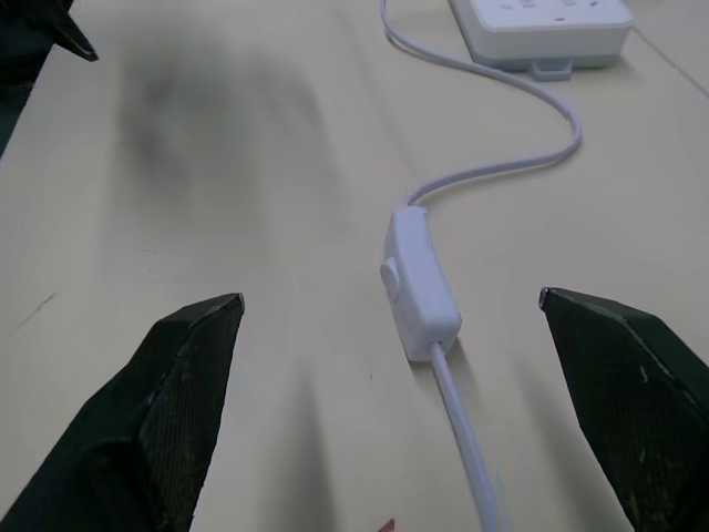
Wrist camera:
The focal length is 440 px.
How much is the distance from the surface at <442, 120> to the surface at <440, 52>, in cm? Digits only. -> 7.2
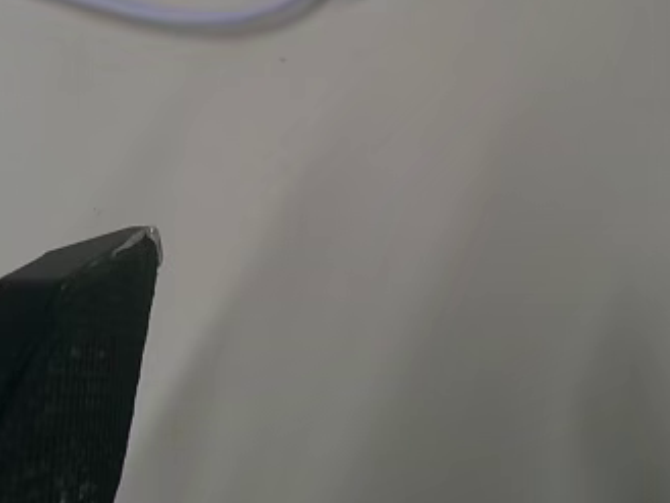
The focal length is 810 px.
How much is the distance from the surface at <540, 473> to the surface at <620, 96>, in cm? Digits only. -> 8.2
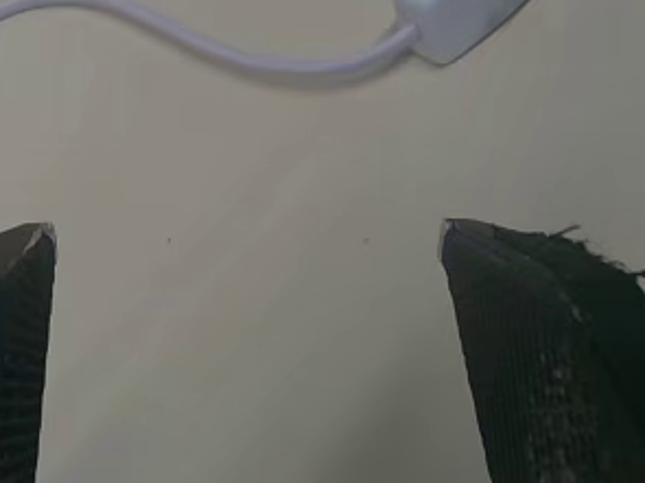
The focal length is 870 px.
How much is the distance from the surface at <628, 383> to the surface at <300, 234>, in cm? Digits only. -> 13.4
